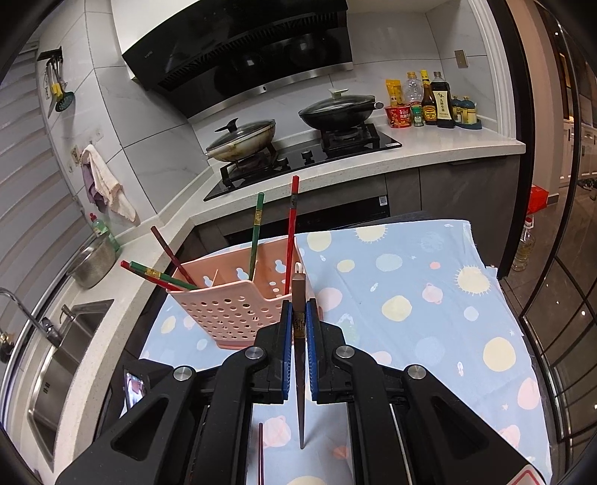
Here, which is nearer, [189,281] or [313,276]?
[189,281]

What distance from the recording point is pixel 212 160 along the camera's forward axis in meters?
1.212

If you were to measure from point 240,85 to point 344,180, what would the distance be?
2.459ft

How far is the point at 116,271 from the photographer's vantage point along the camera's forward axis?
635 mm

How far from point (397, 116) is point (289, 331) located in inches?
43.85

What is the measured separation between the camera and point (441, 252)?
1.212 ft

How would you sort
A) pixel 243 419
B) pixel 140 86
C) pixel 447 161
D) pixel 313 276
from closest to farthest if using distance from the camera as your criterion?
pixel 243 419, pixel 313 276, pixel 447 161, pixel 140 86

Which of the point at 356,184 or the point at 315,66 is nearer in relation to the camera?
the point at 356,184

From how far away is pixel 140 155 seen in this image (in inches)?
27.24

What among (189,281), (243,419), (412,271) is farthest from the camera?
(412,271)

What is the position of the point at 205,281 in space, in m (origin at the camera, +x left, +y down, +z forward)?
(0.147, 0.048, 0.336)

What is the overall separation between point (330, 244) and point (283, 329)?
0.391 m

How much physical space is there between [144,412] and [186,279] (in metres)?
0.303

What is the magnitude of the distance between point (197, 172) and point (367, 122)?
36.77 inches

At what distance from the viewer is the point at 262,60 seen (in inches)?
30.35

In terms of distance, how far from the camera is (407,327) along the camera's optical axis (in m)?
0.288

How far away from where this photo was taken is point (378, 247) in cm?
43.2

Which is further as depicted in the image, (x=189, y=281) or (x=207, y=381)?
(x=189, y=281)

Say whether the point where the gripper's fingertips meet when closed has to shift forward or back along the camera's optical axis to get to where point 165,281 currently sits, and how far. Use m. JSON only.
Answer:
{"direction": "forward", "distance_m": 0.108}

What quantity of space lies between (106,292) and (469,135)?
1.439 metres

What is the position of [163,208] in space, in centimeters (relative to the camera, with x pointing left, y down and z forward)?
(54.9, -16.9, 80.5)

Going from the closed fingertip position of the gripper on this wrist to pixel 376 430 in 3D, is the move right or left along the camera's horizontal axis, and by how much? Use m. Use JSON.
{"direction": "right", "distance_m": 0.018}

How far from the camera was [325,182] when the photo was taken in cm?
67.5

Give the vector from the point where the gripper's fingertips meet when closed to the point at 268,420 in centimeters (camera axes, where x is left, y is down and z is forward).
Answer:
(4.3, 18.4, 11.0)

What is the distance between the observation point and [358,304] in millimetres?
350

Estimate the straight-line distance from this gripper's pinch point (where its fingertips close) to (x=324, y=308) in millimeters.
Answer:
244

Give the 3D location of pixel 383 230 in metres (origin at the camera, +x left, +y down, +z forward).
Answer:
(-0.172, -0.042, 0.454)
